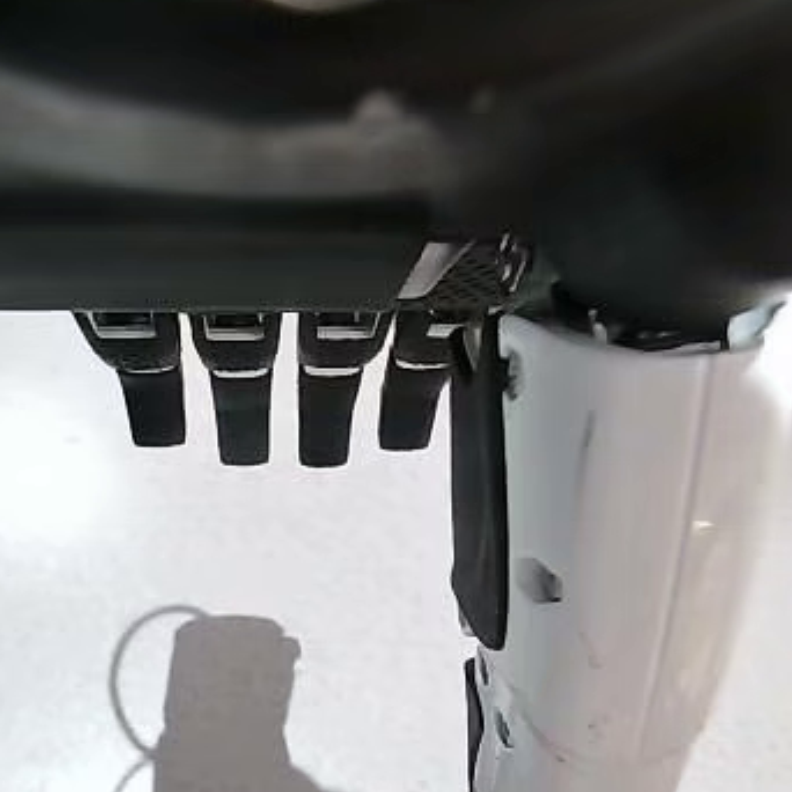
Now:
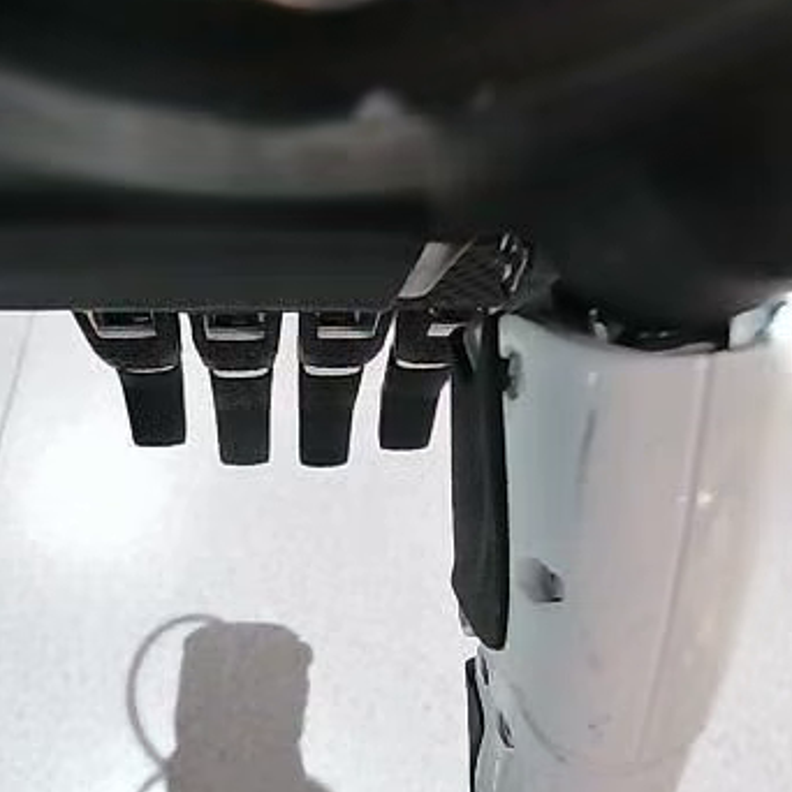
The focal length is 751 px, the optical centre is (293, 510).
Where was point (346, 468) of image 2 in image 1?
hidden
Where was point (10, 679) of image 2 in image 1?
out of view
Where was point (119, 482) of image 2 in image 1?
out of view
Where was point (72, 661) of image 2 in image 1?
out of view
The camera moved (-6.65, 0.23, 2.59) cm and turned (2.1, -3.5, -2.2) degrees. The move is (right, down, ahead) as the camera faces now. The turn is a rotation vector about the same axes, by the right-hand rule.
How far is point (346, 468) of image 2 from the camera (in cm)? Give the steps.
Match in image 1: hidden, so can't triangulate
Depth by eye ≈ 64.5 cm
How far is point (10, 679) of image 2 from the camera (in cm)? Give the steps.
Match in image 1: out of view, so can't triangulate
Depth by eye ≈ 54.1 cm
